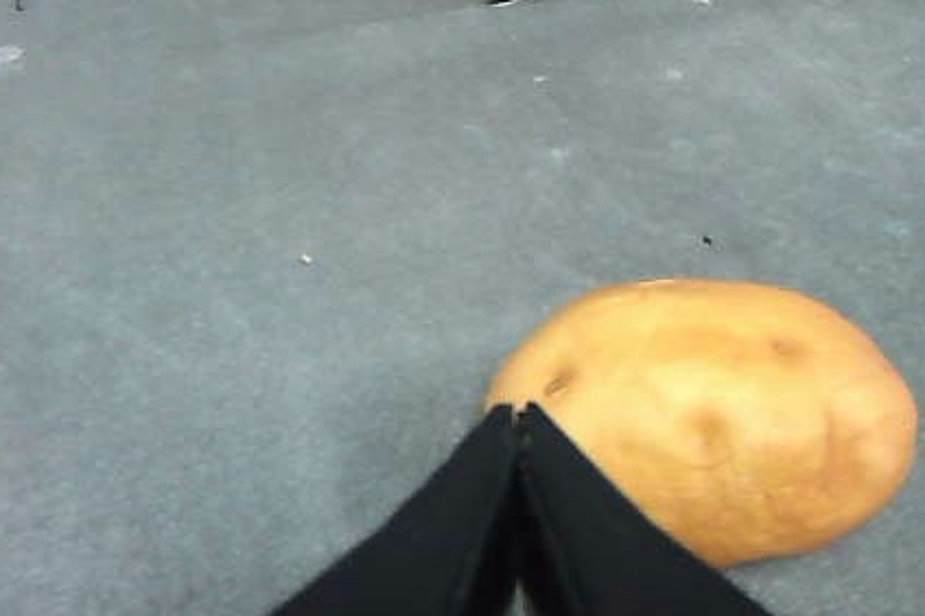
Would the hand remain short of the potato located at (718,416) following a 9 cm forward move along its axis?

Nope.

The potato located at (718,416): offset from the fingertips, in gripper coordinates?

Go 3.9 cm right, 3.0 cm down and 6.4 cm forward.

